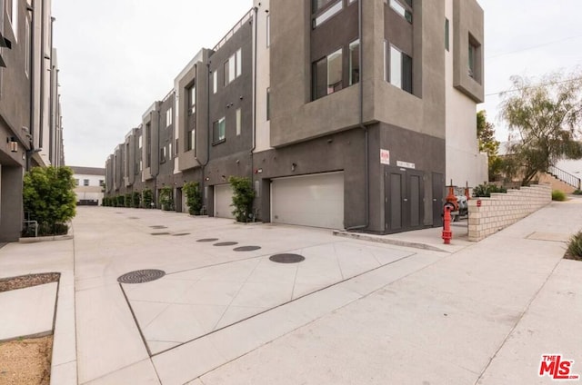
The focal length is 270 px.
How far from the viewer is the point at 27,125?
9.43 metres

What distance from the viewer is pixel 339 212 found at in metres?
10.8

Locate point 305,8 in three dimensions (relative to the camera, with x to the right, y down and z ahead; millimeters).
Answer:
(594, -7755, 11430)

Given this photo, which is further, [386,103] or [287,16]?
[287,16]

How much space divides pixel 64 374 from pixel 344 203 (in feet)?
29.3

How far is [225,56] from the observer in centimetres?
1783

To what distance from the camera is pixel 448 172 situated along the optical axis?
12.6m

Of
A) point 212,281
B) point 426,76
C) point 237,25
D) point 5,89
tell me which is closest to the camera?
point 212,281

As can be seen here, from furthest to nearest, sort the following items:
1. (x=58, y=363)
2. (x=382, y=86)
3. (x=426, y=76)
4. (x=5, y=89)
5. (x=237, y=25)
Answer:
(x=237, y=25) > (x=426, y=76) > (x=382, y=86) > (x=5, y=89) > (x=58, y=363)

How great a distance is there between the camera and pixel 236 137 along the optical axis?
647 inches

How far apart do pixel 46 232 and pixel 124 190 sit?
42.1 metres

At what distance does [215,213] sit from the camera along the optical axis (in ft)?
62.5

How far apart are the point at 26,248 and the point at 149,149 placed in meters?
29.0

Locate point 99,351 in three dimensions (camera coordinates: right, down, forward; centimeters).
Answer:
(-178, 149, 253)

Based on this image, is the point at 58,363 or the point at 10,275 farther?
the point at 10,275

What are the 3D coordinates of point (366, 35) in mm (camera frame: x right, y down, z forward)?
(2501, -5229, 9047)

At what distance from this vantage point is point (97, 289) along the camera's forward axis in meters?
4.17

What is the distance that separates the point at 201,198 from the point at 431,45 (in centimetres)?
1662

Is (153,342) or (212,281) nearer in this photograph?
(153,342)

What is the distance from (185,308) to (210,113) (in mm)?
17948

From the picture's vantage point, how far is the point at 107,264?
223 inches

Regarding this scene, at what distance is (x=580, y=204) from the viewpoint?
13398 mm

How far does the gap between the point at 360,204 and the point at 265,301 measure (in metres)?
6.55
